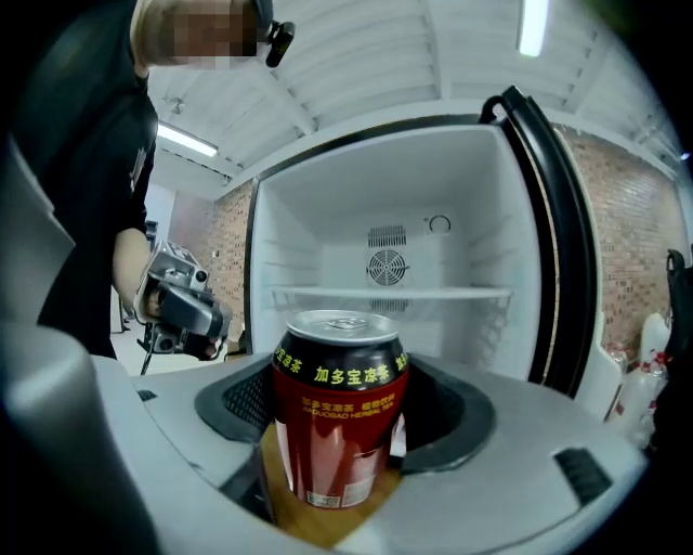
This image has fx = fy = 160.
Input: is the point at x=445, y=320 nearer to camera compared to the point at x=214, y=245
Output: yes
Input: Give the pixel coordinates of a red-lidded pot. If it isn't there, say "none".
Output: none
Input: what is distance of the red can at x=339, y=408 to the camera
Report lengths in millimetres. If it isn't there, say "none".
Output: about 56 mm
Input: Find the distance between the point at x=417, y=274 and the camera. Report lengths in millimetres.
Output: about 351 mm
